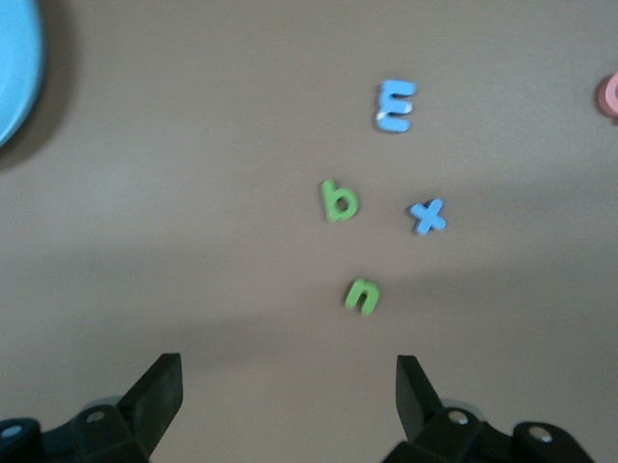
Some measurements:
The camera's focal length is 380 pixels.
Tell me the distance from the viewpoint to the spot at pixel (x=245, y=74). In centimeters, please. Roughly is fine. 29 centimeters
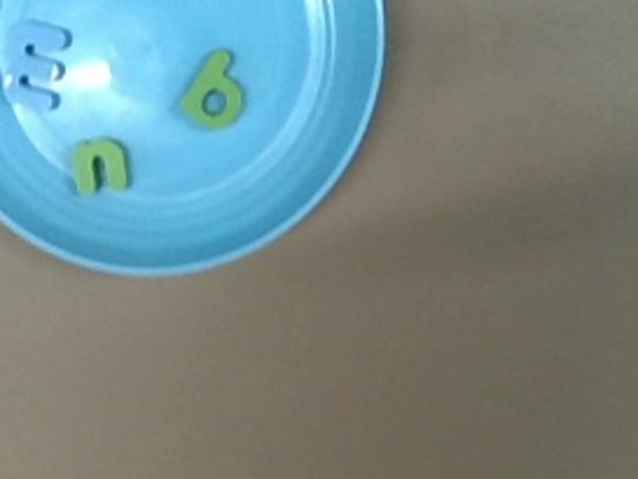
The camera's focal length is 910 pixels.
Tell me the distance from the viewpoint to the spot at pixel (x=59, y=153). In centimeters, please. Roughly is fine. 40 centimeters
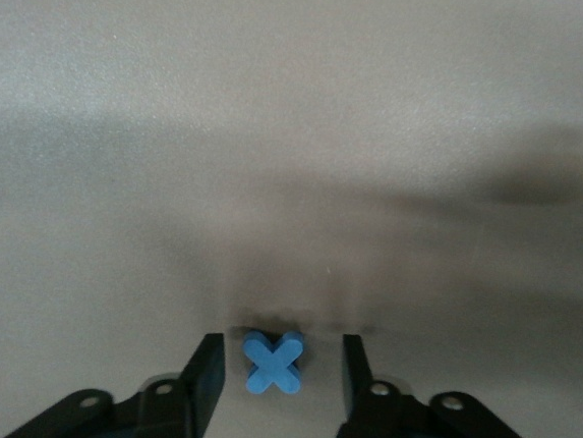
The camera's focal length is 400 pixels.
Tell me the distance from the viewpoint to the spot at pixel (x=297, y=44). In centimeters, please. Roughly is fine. 14 centimeters
